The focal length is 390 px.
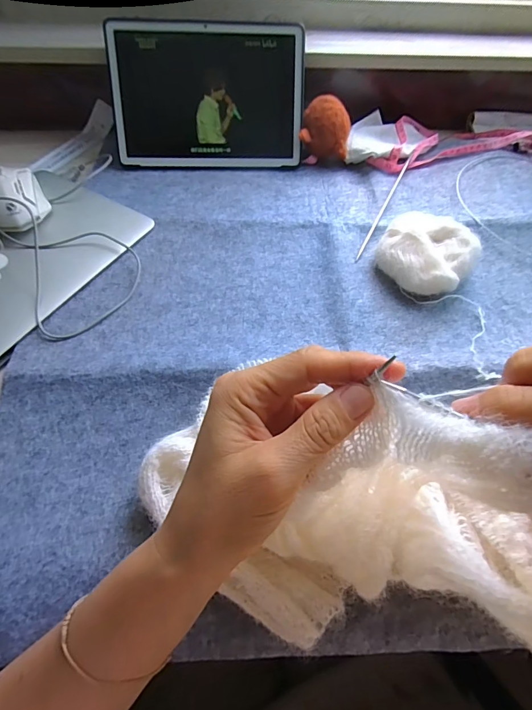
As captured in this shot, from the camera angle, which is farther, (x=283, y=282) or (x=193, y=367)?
(x=283, y=282)

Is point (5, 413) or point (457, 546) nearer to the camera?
point (457, 546)

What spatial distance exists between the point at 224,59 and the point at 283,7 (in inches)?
5.47

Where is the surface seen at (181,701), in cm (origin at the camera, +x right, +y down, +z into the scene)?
(-9.0, 37.0, 41.9)

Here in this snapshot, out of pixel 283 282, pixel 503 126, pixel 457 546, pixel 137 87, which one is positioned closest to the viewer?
pixel 457 546

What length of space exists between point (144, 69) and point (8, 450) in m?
0.47

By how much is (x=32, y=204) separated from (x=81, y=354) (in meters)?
0.19

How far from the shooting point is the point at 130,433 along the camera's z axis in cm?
32.3

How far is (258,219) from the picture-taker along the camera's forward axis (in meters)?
0.46

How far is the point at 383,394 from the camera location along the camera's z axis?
0.16 metres

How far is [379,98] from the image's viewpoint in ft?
2.02

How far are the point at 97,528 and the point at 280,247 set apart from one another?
0.33 m

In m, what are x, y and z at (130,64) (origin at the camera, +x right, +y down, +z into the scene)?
(-0.167, -0.357, 0.481)

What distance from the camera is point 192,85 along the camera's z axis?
49.5 centimetres

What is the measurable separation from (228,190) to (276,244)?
11.9cm

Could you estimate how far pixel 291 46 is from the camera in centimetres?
48.3

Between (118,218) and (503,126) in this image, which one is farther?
(503,126)

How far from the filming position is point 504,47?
0.55 metres

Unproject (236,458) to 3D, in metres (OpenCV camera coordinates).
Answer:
(-0.012, 0.043, 0.162)

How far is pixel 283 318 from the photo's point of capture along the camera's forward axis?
0.39m

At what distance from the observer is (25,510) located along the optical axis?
0.29 m

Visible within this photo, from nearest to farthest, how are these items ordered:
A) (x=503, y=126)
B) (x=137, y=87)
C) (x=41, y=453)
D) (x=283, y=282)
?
1. (x=41, y=453)
2. (x=283, y=282)
3. (x=137, y=87)
4. (x=503, y=126)

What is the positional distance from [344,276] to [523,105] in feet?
1.88
